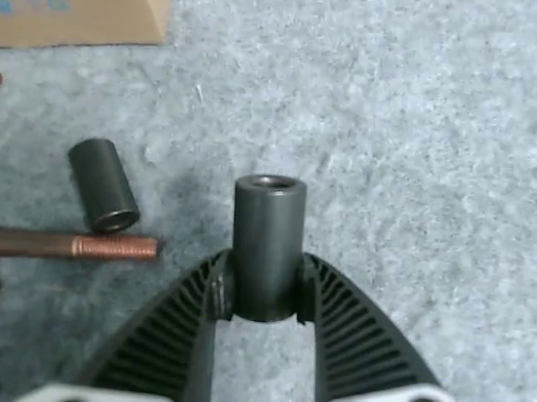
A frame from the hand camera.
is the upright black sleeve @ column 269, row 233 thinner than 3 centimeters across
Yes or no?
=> Yes
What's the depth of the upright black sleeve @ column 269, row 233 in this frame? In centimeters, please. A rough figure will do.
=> About 11 centimeters
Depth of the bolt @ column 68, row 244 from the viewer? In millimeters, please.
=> About 164 millimeters
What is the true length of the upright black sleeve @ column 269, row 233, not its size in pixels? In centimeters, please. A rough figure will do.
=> About 4 centimeters
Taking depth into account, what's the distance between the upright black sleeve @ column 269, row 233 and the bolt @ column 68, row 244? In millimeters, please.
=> About 93 millimeters
